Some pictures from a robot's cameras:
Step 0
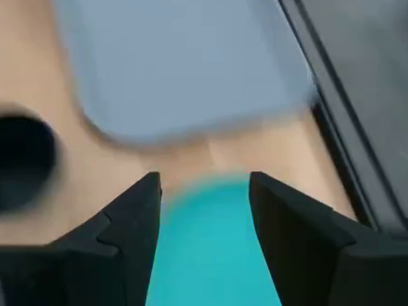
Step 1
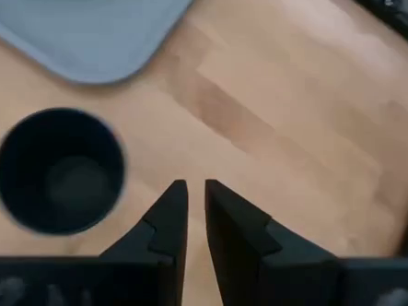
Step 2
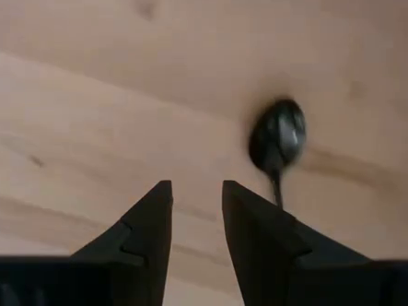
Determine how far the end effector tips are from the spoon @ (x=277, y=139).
9.7 cm

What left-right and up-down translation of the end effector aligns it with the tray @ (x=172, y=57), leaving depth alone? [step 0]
left 0.9 cm, up 1.7 cm

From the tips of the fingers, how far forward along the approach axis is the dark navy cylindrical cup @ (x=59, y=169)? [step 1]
15.9 cm

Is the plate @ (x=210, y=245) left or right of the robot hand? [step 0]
right

